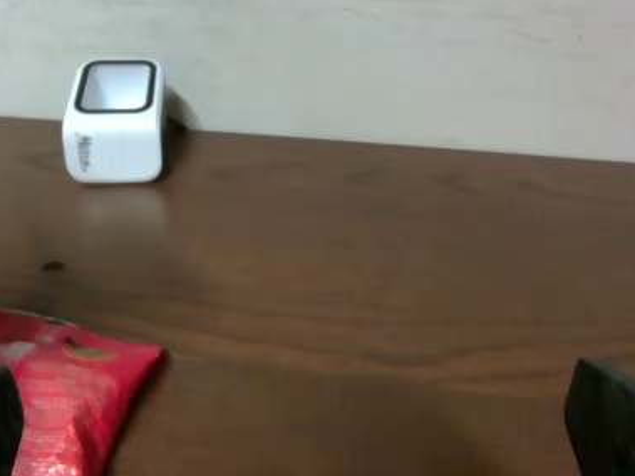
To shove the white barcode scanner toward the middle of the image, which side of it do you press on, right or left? Left.
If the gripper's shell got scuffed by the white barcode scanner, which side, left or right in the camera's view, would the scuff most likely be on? Left.
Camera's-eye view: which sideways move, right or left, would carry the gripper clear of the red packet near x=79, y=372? Right.
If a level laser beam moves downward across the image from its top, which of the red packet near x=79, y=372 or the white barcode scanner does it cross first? The white barcode scanner.
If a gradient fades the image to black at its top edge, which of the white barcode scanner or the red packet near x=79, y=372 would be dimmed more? The white barcode scanner.
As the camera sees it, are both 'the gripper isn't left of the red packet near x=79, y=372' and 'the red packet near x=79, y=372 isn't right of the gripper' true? Yes.
